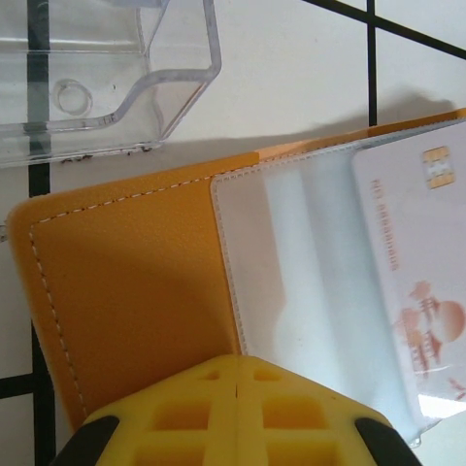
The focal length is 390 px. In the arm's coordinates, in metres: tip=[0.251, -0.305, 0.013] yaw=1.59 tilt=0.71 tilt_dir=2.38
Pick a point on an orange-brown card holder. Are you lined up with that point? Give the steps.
Orange-brown card holder: at (131, 281)
Going straight down, the gripper lands at: (224, 368)
Error right in the image ≈ -0.028 m
Error up in the image ≈ 0.025 m
Image right, in the arm's axes = (cos(yaw), sin(yaw)) = (cos(1.59), sin(1.59)) = (-0.019, 1.000)
Image up, in the arm's axes = (-sin(yaw), cos(yaw)) = (-1.000, -0.019)
Move = error right · image right + error up · image up = -0.028 · (-0.019, 1.000) + 0.025 · (-1.000, -0.019) = (-0.024, -0.028) m
New position = tip + move = (0.251, -0.305) + (-0.024, -0.028) = (0.227, -0.333) m
Length of the move = √((-0.024)² + (-0.028)²) = 0.037 m
Lined up (within 0.02 m)? 0.037 ≥ 0.02, so no
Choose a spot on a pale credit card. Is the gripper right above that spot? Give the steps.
Pale credit card: at (452, 262)
Going straight down, the gripper lands at: (224, 368)
Error right in the image ≈ 0.065 m
Error up in the image ≈ 0.027 m
Image right, in the arm's axes = (cos(yaw), sin(yaw)) = (cos(1.59), sin(1.59)) = (-0.019, 1.000)
Image up, in the arm's axes = (-sin(yaw), cos(yaw)) = (-1.000, -0.019)
Move = error right · image right + error up · image up = 0.065 · (-0.019, 1.000) + 0.027 · (-1.000, -0.019) = (-0.028, 0.064) m
New position = tip + move = (0.251, -0.305) + (-0.028, 0.064) = (0.223, -0.241) m
Length of the move = √((-0.028)² + 0.064²) = 0.070 m
Lined up (within 0.02 m)? 0.070 ≥ 0.02, so no
